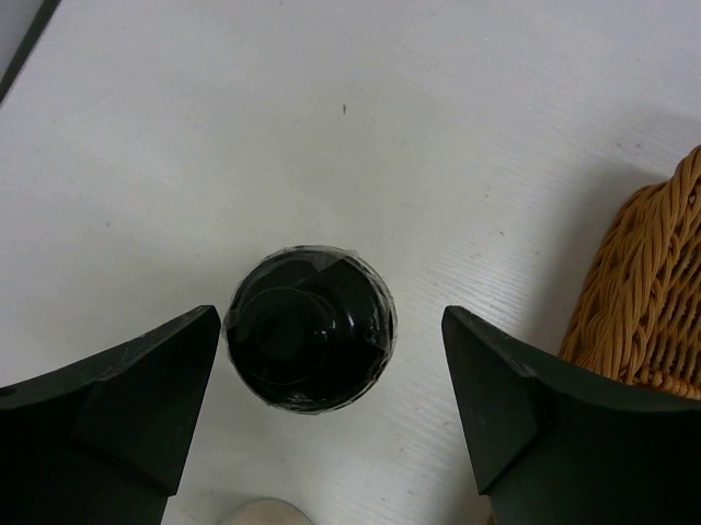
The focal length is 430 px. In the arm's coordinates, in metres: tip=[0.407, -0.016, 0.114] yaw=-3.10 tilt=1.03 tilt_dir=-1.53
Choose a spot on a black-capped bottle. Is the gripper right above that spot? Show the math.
Black-capped bottle: at (310, 328)
Where the gripper would land: (329, 316)
Error right in the picture ~ -0.003 m
Error up in the picture ~ -0.005 m
Picture right, in the arm's axes = (cos(yaw), sin(yaw)) = (cos(-3.10), sin(-3.10)) = (-0.999, -0.042)
Picture up, in the arm's axes = (-sin(yaw), cos(yaw)) = (0.042, -0.999)
Move = error right * picture right + error up * picture up = -0.003 * (-0.999, -0.042) + (-0.005) * (0.042, -0.999) = (0.003, 0.005) m
Target = tip + move = (0.407, -0.016) + (0.003, 0.005) = (0.410, -0.011) m
Distance to move = sqrt(0.003**2 + 0.005**2) = 0.006 m
Lined up (within 0.02 m)? 0.006 < 0.02, so yes
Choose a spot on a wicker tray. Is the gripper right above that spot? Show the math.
Wicker tray: at (646, 295)
Where the gripper would land: (329, 316)
Error right in the picture ~ 0.136 m
Error up in the picture ~ 0.008 m
Picture right, in the arm's axes = (cos(yaw), sin(yaw)) = (cos(-3.10), sin(-3.10)) = (-0.999, -0.042)
Picture up, in the arm's axes = (-sin(yaw), cos(yaw)) = (0.042, -0.999)
Move = error right * picture right + error up * picture up = 0.136 * (-0.999, -0.042) + 0.008 * (0.042, -0.999) = (-0.136, -0.014) m
Target = tip + move = (0.407, -0.016) + (-0.136, -0.014) = (0.271, -0.030) m
Distance to move = sqrt((-0.136)**2 + (-0.014)**2) = 0.137 m
Lined up (within 0.02 m)? 0.137 >= 0.02, so no
